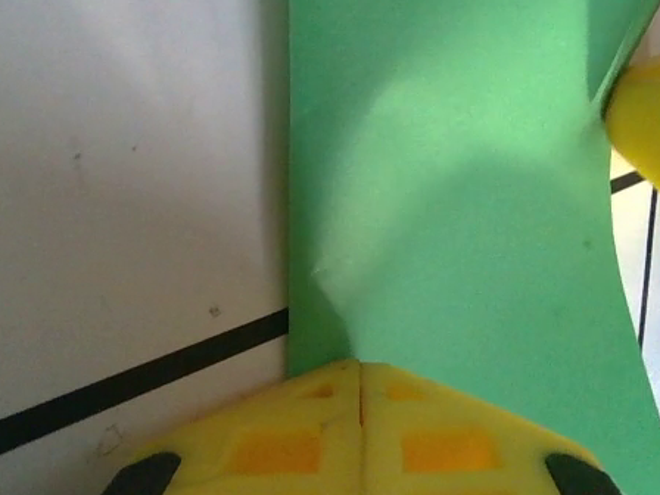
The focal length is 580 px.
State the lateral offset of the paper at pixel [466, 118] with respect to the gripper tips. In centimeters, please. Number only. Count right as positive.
+2.0

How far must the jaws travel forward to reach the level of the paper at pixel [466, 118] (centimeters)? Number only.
2.6

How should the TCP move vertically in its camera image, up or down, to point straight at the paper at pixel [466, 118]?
up

